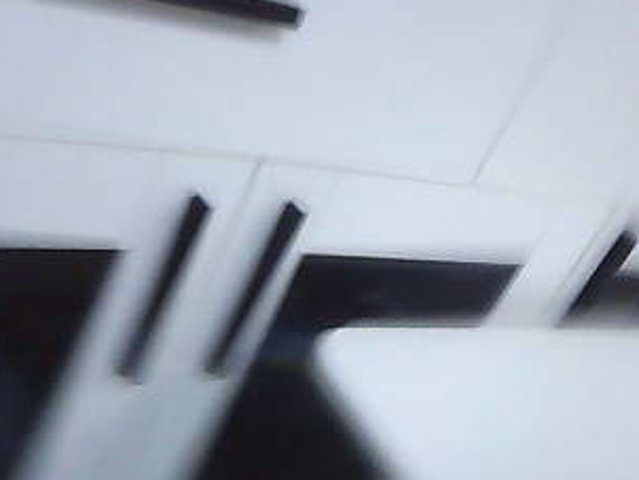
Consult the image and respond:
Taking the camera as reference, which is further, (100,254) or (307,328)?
(307,328)

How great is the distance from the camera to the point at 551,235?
2.717 feet

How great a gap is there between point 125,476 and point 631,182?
491mm

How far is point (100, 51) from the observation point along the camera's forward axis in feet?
1.632

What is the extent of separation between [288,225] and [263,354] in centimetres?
14.1

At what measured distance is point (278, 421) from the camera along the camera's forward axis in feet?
2.648

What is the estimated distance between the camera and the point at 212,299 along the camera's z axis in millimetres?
662

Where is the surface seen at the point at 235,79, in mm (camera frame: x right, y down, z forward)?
(-48, -92, 554)

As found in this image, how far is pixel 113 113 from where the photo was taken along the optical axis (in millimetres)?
524

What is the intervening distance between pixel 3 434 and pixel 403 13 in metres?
0.381

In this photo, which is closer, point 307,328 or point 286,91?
point 286,91

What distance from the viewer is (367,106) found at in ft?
2.041

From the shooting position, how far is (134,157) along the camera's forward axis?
1.803 feet

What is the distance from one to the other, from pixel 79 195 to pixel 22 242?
0.042m

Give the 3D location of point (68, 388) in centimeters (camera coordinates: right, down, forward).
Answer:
(-17.1, 10.1, 64.5)

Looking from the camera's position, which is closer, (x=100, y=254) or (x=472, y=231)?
(x=100, y=254)

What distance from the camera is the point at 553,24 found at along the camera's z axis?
2.169ft

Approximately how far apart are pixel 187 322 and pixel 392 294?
0.603 ft

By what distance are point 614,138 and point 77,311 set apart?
0.446 m

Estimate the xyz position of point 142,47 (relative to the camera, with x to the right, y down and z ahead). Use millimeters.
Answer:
(-93, -101, 509)

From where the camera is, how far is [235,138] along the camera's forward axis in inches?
22.90
